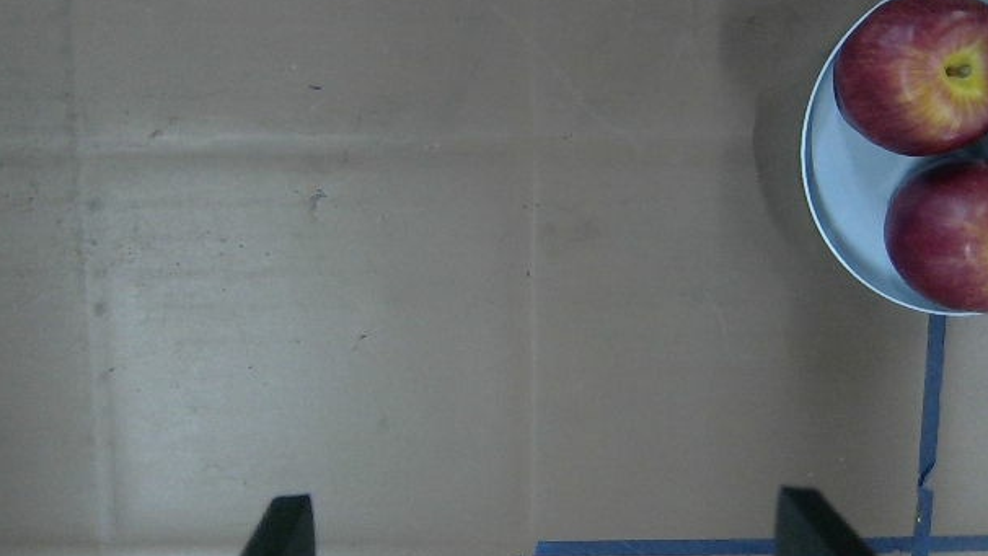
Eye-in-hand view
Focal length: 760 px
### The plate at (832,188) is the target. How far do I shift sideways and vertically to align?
The offset is 176 millimeters right and 59 millimeters up.

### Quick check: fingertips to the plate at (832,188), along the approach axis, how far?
263 millimeters.

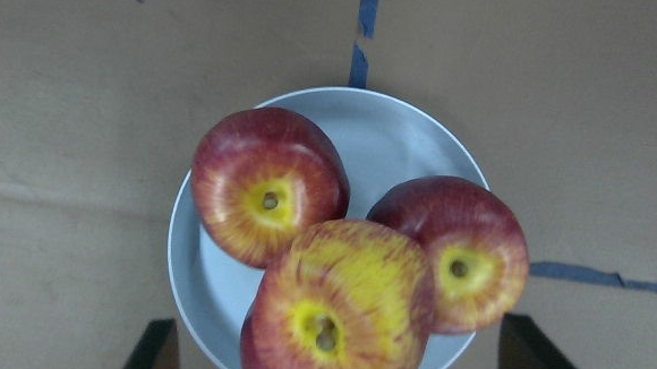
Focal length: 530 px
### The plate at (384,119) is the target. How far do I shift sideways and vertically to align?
The offset is 35 millimeters right and 56 millimeters up.

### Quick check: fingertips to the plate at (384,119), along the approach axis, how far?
135 millimeters.

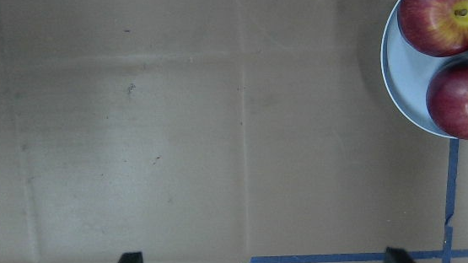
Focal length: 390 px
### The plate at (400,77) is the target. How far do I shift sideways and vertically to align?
The offset is 162 millimeters right and 76 millimeters up.

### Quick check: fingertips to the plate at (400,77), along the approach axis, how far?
261 millimeters.

